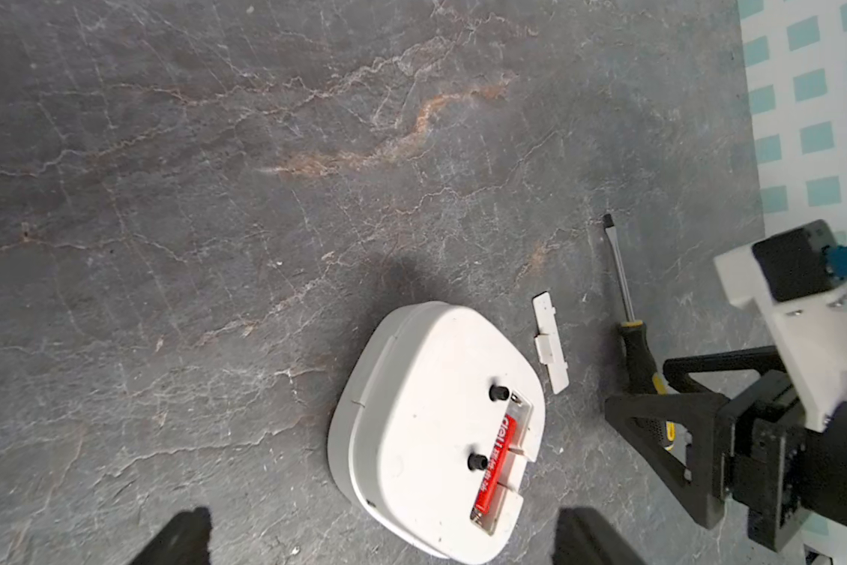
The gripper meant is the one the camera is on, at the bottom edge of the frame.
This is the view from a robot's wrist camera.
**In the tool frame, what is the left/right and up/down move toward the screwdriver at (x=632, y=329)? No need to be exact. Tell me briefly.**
You'd move 18 centimetres right and 11 centimetres down.

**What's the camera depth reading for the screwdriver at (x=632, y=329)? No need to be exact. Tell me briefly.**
Approximately 35 centimetres.

